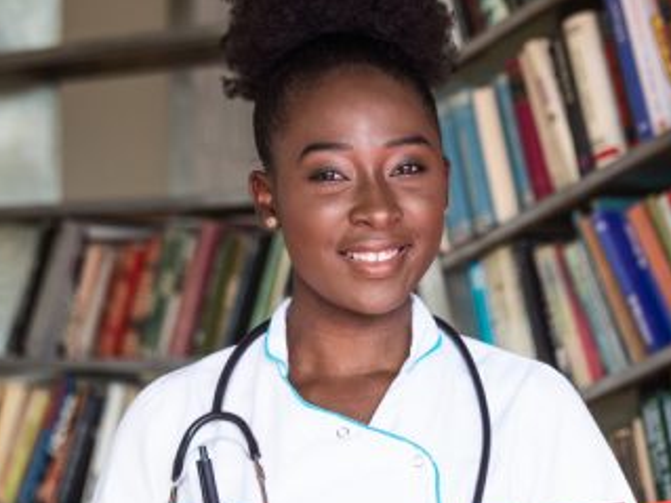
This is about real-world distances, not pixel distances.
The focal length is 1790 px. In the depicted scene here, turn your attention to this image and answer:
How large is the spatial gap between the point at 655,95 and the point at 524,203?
31cm

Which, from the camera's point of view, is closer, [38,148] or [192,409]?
[192,409]

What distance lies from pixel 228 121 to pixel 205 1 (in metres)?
0.43

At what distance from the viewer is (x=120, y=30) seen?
17.7 ft

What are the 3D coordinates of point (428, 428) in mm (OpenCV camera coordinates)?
(74, 141, 1423)

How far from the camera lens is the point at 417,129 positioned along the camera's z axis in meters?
1.46

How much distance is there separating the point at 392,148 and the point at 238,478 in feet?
0.96

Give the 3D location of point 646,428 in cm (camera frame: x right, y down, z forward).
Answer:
(44, 25, 254)

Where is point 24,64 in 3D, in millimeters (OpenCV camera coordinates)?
(-626, -376, 3664)

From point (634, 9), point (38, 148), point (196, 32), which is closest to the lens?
point (634, 9)

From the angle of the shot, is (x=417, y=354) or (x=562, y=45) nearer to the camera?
(x=417, y=354)

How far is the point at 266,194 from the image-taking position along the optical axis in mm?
1541

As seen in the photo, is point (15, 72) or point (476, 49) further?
point (15, 72)

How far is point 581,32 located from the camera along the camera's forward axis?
2.67 metres

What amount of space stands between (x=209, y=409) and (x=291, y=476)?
0.10 m

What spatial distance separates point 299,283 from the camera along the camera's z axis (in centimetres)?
151

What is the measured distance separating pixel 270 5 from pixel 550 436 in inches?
17.1

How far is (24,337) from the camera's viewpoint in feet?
11.9

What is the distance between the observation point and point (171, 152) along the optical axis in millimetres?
4999

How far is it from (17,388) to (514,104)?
1.30 metres

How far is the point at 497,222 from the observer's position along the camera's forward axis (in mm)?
2800

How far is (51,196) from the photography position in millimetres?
3954

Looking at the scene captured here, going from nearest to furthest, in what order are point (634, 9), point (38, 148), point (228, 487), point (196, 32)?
point (228, 487) → point (634, 9) → point (196, 32) → point (38, 148)
